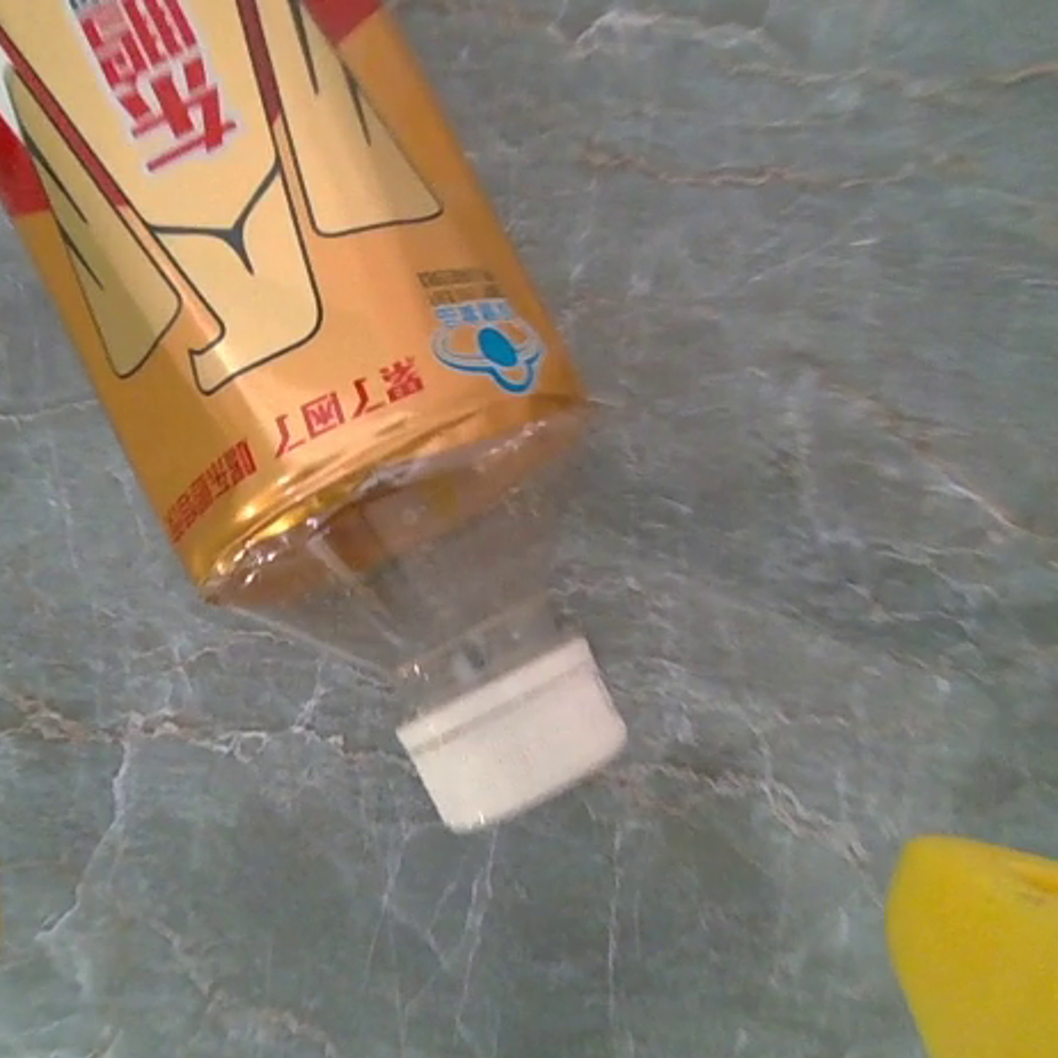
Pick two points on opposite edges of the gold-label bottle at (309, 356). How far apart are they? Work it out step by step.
Physical span ~ 6.1 cm
Opposite edges: (123, 450), (515, 254)
Apparent span = sqrt((515 - 123)**2 + (450 - 254)**2) = 438 px
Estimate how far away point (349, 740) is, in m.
0.16
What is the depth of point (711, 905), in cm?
15.5
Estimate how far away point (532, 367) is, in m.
0.12
